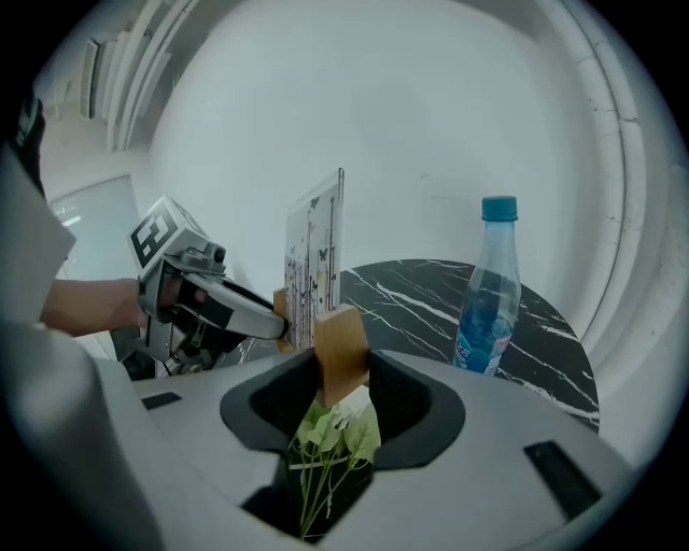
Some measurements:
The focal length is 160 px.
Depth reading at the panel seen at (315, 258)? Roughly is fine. ~11 cm
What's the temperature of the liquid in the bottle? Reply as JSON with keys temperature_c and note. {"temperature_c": null, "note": "can't tell temperature from a photo"}
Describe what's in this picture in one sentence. A fisheye view from a gripper camera shows a thin clear panel with a butterfly pattern and wooden end pieces, with a second hand-held gripper at its left, a plastic bottle on a black marble-look round table, and green leaves below.
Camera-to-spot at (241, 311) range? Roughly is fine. ~12 cm
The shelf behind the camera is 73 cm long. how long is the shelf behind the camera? The shelf behind the camera is 73 cm long.
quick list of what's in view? Bottle, round table, patterned clear panel, wooden pieces, green leaves, second gripper with marker, person's arm, white wall
